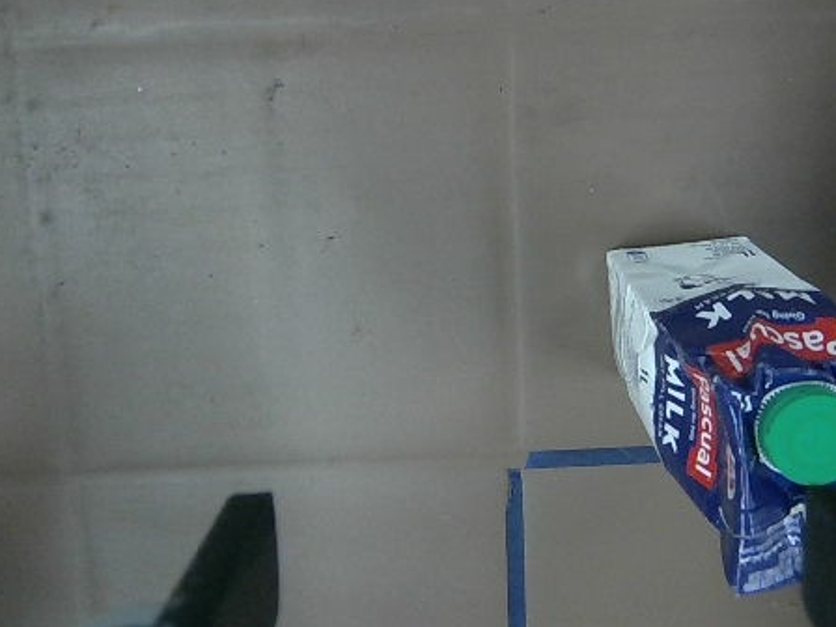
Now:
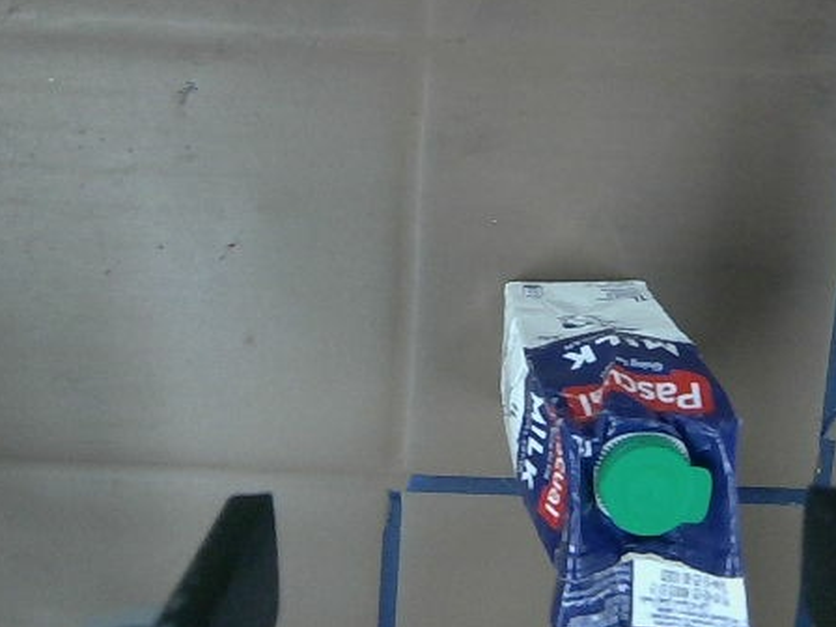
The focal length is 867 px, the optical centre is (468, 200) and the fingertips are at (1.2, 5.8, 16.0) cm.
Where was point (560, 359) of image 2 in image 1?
[694, 318]
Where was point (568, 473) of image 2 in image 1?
[723, 430]
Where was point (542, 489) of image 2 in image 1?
[689, 451]
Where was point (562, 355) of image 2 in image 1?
[695, 315]
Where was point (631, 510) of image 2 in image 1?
[798, 461]
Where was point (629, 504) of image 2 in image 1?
[795, 455]
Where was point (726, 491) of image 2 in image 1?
out of view
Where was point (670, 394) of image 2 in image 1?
[818, 342]
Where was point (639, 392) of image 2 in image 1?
[786, 343]
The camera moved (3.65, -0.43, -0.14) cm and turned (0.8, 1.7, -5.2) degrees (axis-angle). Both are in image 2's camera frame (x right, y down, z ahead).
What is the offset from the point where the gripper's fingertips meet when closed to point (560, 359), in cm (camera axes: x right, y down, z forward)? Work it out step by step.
In image 1: (694, 318)
Lens distortion: small
Without the rotation = (694, 318) rotated by (-0.8, -1.7, 5.2) degrees = (655, 348)
Shift in x = 655 - 560 = 95 px
Pixels from centre = 655 - 468 = 187 px
Depth = (focal length · move right - pixels from centre · move ahead) / shift = (867 · 3.65 - 187 · (-0.14)) / 95 = (3164.55 - (-26.18)) / 95 = 3190.73 / 95 = 33.6 cm
Right of the camera = (x - centre x) · depth / focal length = (560 - 468) · 33.6 / 867 = 3.6 cm
Down from the camera = (y - centre y) · depth / focal length = (359 - 200) · 33.6 / 867 = 6.2 cm
Offset = (right, down, depth) - fingertips = (3.6, 6.2, 33.6) - (1.2, 5.8, 16.0) = (2.4, 0.4, 17.6) cm
If I closed now, would that point be between the fingertips? no
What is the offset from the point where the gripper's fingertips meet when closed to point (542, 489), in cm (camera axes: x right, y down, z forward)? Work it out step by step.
In image 1: (689, 451)
Lens distortion: small
Without the rotation = (689, 451) rotated by (-0.8, -1.7, 5.2) degrees = (639, 480)
Shift in x = 639 - 542 = 97 px
Pixels from centre = 639 - 468 = 171 px
Depth = (focal length · move right - pixels from centre · move ahead) / shift = (867 · 3.65 - 171 · (-0.14)) / 97 = (3164.55 - (-23.94)) / 97 = 3188.49 / 97 = 32.9 cm
Right of the camera = (x - centre x) · depth / focal length = (542 - 468) · 32.9 / 867 = 2.8 cm
Down from the camera = (y - centre y) · depth / focal length = (489 - 200) · 32.9 / 867 = 11.0 cm
Offset = (right, down, depth) - fingertips = (2.8, 11.0, 32.9) - (1.2, 5.8, 16.0) = (1.6, 5.2, 16.9) cm
If I closed now, would that point be between the fingertips? no
